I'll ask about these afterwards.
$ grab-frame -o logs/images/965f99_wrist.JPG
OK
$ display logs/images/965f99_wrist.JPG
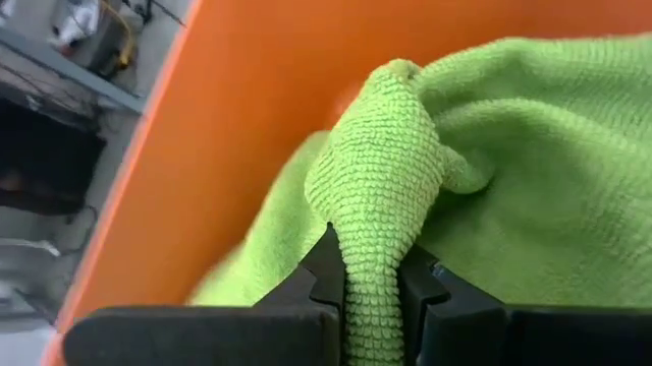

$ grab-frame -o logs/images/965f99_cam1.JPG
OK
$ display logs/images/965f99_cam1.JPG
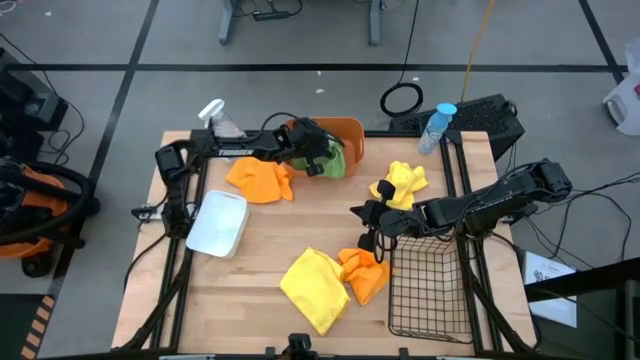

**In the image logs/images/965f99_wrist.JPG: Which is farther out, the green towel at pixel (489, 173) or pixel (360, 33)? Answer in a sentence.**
The more distant is pixel (360, 33).

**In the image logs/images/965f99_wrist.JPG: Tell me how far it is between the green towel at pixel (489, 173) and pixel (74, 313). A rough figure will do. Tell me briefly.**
Somewhere around 161 mm.

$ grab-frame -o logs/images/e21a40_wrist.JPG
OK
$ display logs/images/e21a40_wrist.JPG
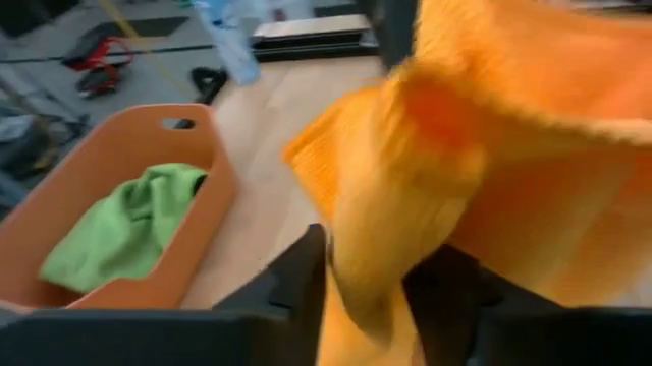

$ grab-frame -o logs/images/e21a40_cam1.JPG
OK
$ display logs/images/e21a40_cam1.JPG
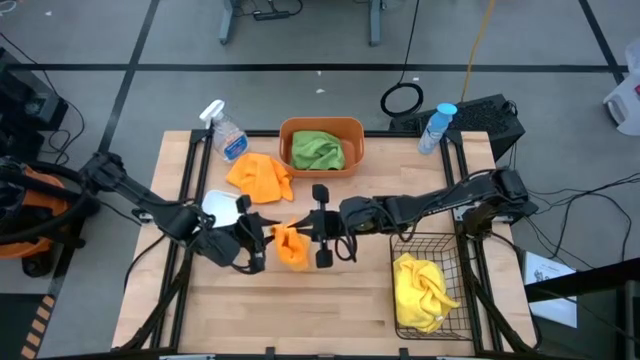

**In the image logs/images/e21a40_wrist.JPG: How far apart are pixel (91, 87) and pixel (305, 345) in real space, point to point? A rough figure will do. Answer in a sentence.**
I get 3681 mm.

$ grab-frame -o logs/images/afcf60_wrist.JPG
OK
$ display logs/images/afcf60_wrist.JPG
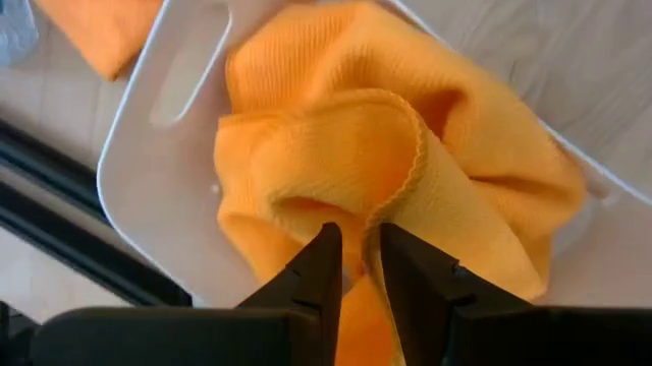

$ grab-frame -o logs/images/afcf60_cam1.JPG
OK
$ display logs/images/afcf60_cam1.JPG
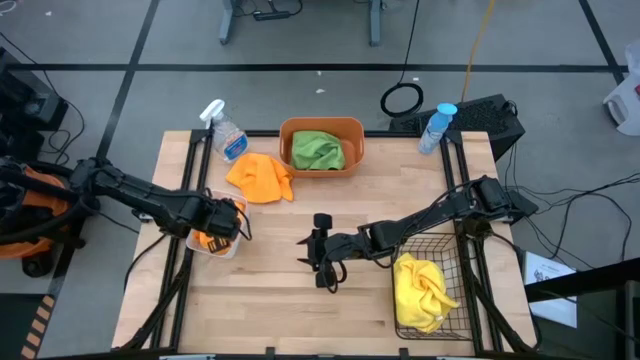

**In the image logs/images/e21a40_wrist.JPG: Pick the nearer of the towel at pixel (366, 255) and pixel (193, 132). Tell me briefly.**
The towel at pixel (366, 255), I think.

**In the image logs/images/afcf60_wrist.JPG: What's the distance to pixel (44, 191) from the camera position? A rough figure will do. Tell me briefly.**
About 258 mm.

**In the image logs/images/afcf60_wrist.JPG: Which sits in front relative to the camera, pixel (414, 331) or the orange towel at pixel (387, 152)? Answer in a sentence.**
It's pixel (414, 331).

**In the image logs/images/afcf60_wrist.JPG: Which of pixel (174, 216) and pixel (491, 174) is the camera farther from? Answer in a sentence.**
That's pixel (174, 216).

